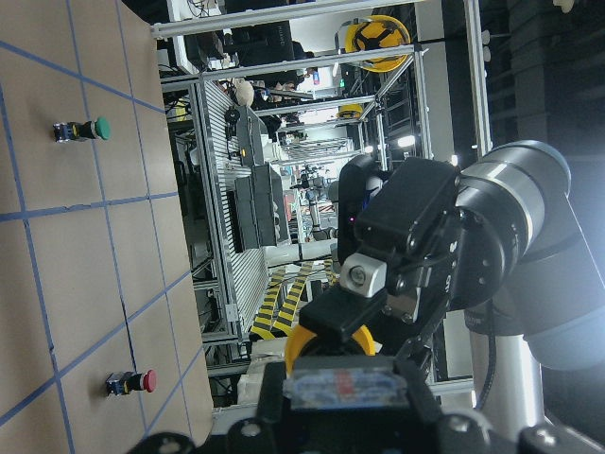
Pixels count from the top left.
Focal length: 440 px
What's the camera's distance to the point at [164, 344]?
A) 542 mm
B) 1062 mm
B
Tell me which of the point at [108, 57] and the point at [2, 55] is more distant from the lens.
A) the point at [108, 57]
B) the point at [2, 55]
A
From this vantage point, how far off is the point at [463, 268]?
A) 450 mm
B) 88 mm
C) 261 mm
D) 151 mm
C
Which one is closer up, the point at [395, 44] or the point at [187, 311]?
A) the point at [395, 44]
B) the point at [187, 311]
B
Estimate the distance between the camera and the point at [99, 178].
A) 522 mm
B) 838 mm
B
